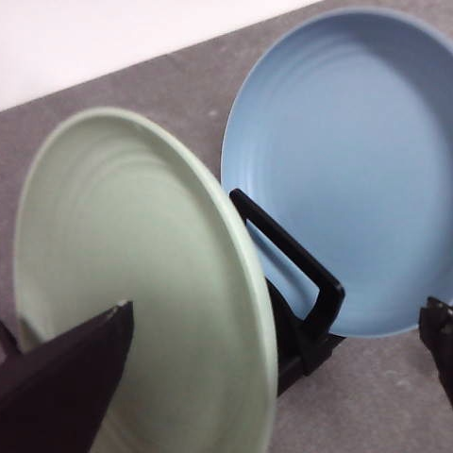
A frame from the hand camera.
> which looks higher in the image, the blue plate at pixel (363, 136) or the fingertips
In the image, the blue plate at pixel (363, 136) appears higher than the fingertips.
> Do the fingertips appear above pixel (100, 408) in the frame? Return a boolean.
True.
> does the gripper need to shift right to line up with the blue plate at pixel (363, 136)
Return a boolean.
True
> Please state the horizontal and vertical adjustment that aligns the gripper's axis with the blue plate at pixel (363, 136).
You'd move 5.4 cm right and 3.0 cm up.
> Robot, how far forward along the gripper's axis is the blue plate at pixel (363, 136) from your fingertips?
Close to 16.5 cm.
